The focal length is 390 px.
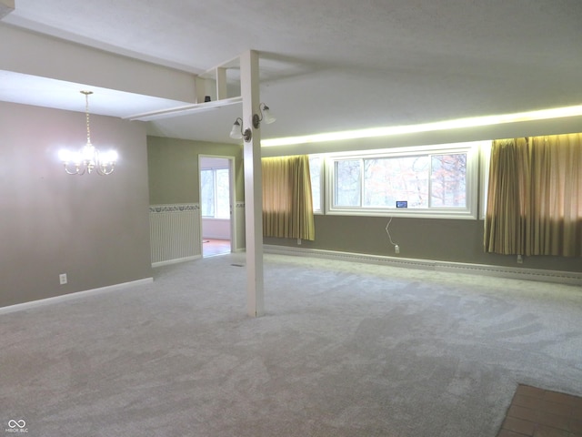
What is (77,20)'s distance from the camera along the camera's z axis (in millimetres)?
2770

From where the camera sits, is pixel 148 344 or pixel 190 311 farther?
pixel 190 311

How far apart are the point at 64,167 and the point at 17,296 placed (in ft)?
5.10

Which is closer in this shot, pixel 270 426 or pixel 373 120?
pixel 270 426

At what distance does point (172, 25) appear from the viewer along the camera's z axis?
2783 millimetres

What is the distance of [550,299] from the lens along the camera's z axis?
4.49 metres

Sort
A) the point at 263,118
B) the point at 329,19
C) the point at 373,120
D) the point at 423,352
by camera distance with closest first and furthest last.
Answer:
the point at 329,19, the point at 423,352, the point at 263,118, the point at 373,120

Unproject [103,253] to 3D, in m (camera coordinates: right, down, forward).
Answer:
(-2.47, 0.46, 5.07)

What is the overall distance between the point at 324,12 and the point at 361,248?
200 inches

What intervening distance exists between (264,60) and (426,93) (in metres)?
1.92

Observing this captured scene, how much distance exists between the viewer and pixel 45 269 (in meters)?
4.51

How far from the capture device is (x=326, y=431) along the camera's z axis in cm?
211

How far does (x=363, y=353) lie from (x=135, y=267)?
12.0ft

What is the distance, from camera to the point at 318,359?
9.86ft

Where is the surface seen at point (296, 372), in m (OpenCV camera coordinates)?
(0.04, 1.11, 2.79)

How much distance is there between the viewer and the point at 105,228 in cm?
508

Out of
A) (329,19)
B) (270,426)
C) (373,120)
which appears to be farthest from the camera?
(373,120)

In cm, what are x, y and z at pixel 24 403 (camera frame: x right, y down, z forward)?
(-168, 116, 242)

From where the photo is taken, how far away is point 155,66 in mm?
3971

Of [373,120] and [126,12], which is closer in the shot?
[126,12]

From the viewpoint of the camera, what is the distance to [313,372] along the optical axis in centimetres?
278

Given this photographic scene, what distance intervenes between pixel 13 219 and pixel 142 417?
316cm

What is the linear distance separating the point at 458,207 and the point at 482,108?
1688mm
